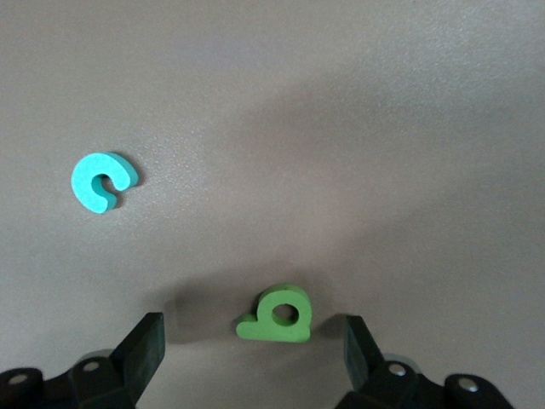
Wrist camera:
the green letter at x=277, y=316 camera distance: 149 millimeters
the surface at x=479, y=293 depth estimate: 145 millimeters
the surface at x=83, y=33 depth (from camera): 134 millimeters
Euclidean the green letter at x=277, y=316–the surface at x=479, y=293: 90 millimeters
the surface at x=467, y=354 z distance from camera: 150 millimeters
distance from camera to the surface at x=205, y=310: 152 millimeters
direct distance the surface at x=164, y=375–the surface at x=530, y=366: 170 millimeters
